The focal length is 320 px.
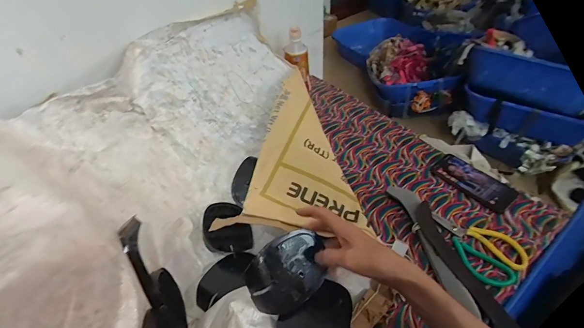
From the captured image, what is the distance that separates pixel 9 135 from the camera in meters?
0.524

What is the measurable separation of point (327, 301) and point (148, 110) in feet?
1.667

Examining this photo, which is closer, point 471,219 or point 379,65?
point 471,219

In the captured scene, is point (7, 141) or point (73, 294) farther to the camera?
point (7, 141)

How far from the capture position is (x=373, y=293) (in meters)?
0.524

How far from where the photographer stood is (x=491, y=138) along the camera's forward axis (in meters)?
1.877

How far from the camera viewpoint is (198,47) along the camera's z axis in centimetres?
75.4

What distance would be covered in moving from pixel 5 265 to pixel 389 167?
0.699 metres

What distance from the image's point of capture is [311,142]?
694 mm

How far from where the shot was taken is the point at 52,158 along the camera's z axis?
54.2 cm

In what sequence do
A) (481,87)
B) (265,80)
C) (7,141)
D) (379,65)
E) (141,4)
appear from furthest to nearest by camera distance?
(379,65)
(481,87)
(265,80)
(141,4)
(7,141)

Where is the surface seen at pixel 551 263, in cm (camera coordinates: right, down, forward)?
(47.2, 18.1, 58.4)

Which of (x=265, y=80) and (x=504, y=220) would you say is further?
(x=265, y=80)

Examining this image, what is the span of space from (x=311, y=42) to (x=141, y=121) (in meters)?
0.648

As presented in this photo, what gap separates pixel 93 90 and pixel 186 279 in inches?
14.98

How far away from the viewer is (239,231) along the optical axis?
63.2cm

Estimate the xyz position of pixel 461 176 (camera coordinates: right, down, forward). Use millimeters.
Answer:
(388, 28, 733)

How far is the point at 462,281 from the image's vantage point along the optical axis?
55.2cm

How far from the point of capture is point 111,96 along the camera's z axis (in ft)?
1.991

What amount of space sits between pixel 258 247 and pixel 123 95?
0.391m

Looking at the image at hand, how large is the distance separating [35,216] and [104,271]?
80 millimetres

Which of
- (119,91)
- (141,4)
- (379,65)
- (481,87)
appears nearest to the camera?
(119,91)

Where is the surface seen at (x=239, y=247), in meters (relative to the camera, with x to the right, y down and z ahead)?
(-0.099, 0.159, 0.606)
